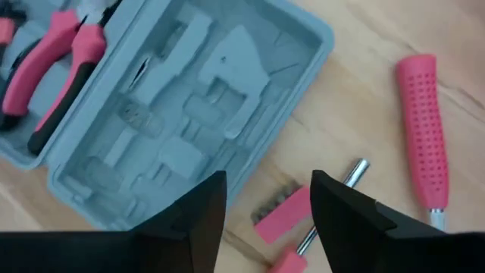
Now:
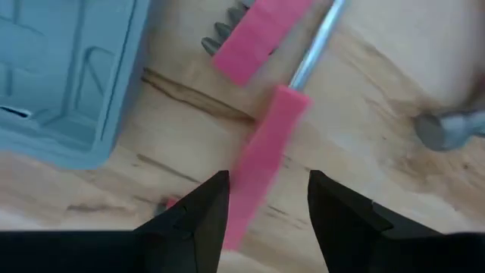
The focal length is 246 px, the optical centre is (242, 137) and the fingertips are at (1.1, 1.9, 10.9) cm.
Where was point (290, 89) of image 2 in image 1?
[297, 254]
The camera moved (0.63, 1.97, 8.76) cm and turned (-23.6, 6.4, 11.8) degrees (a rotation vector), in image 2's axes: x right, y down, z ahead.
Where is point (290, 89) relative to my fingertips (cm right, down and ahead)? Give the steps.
Same point in image 1: (297, 254)
Lens distortion: small
Without the rotation = (297, 254) rotated by (23.6, -6.4, -11.8) degrees = (275, 135)
Parallax in y = 135 − 89 = 46 px
Pixels from centre = 135 − 137 = -2 px
Depth = (focal length × move down − pixels from centre × move ahead) / parallax = (246 × 1.97 − (-2) × 8.76) / 46 = (484.62 − (-17.52)) / 46 = 502.14 / 46 = 10.9 cm
Right of the camera = (x − centre x) × depth / focal length = (290 − 242) × 10.9 / 246 = 2.1 cm
Down from the camera = (y − centre y) × depth / focal length = (89 − 137) × 10.9 / 246 = -2.1 cm
From the fingertips = (right, down, depth) − fingertips = (2.1, -2.1, 10.9) − (1.1, 1.9, 10.9) = (1.0, -4.0, 0.0) cm
Between the fingers? no
